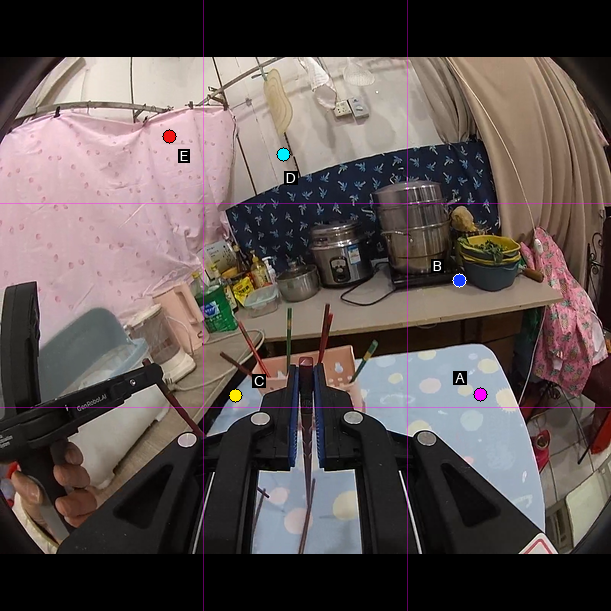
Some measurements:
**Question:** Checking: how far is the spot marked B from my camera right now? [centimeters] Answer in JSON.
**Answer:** {"result_cm": 74.3}

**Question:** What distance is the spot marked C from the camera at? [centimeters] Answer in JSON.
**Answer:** {"result_cm": 61.3}

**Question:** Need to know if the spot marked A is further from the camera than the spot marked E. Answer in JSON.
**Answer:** {"result": false}

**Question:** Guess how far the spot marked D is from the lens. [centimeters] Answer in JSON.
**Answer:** {"result_cm": 110.9}

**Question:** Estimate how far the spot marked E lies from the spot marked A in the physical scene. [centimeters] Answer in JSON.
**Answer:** {"result_cm": 153.1}

